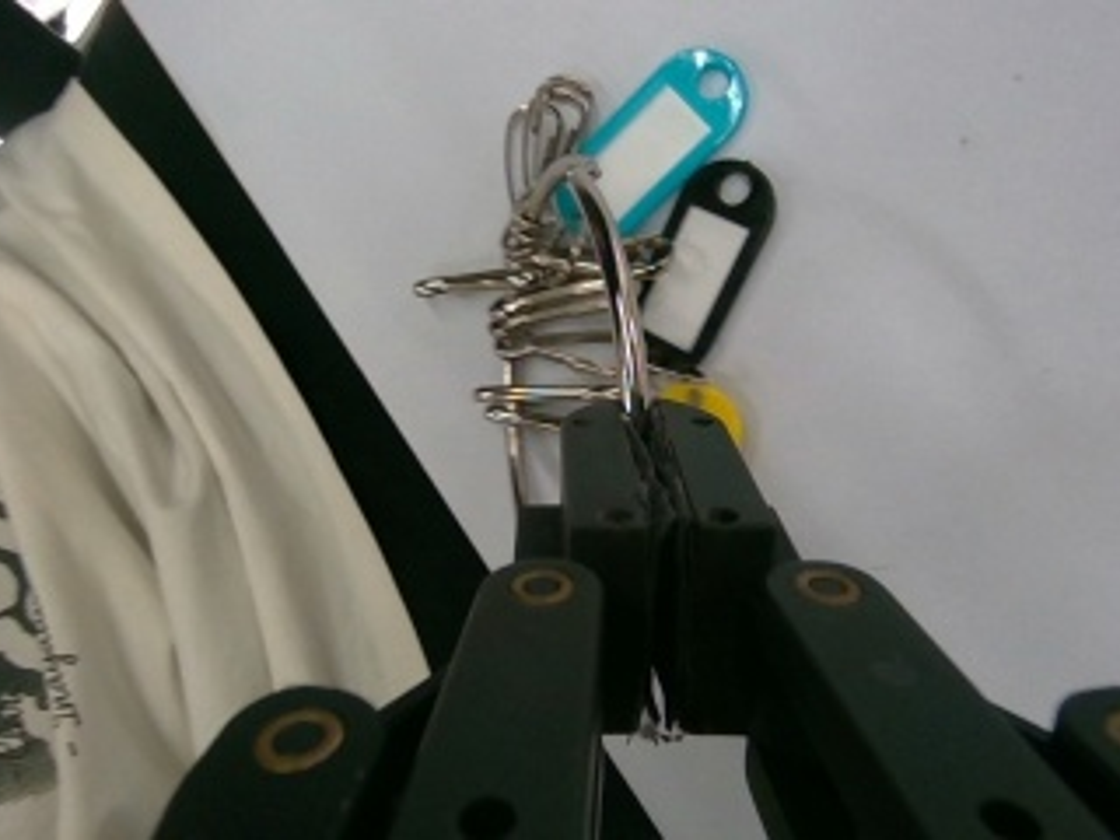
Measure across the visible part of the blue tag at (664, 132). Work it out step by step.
Physical size ≈ 2.1 cm
Edges: (630, 98), (697, 165)
Size in the image = sqrt((697 - 630)^2 + (165 - 98)^2) = 95 px
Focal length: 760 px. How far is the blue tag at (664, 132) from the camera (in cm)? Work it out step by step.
Distance from the camera = focal length * physical size / size in the image = 760 * 2.1 / 95 = 16.8 cm
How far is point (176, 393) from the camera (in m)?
0.285
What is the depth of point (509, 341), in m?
0.181
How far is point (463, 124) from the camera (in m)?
0.187
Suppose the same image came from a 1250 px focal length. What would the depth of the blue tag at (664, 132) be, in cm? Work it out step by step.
Distance from the camera = focal length * physical size / size in the image = 1250 * 2.1 / 95 = 27.6 cm
